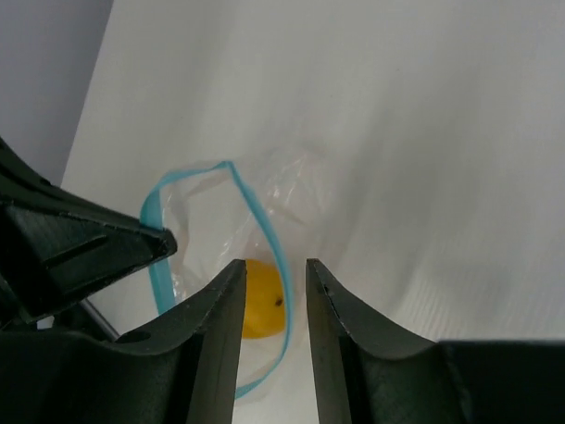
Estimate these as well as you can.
i need the depth for pixel (513, 152)
A rough figure will do.
Answer:
25 centimeters.
From pixel (460, 293), how far is the orange fruit near (260, 309)? A rough figure will do.
Answer:
15 centimeters.
Of pixel (121, 242) and the strip near (265, 231), which sits deeper in the scene?
Answer:
The strip near (265, 231).
How far back from the lens is the orange fruit near (260, 309)? A rough figure will do.
Answer:
29 centimeters.
Is pixel (148, 282) nearer to the point the photo was taken from than pixel (460, 293)?
Answer:
No.
How much distance separates the camera from pixel (441, 182)? A rough figure will do.
Answer:
27 centimeters.
